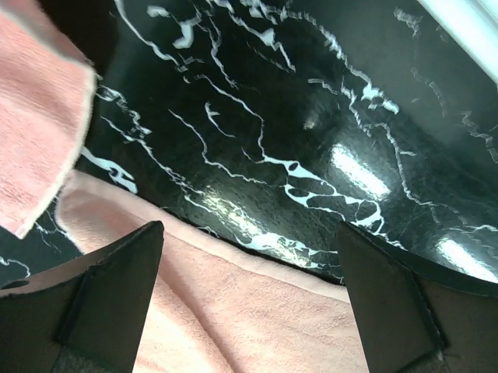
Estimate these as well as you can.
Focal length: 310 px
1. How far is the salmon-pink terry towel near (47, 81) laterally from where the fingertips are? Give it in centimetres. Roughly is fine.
left 13
